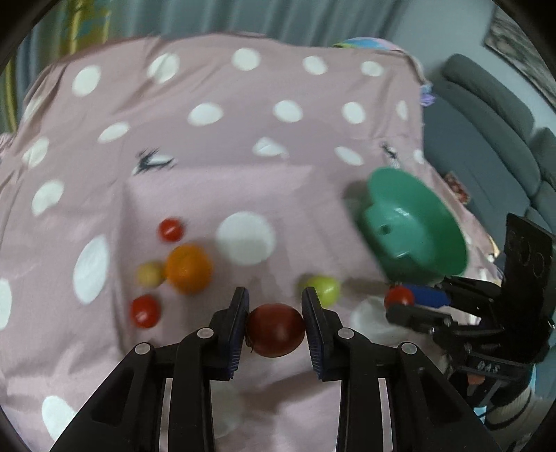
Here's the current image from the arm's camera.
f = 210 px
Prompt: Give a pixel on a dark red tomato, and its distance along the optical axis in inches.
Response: (275, 330), 3.9 in

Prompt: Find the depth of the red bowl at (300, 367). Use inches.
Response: not in view

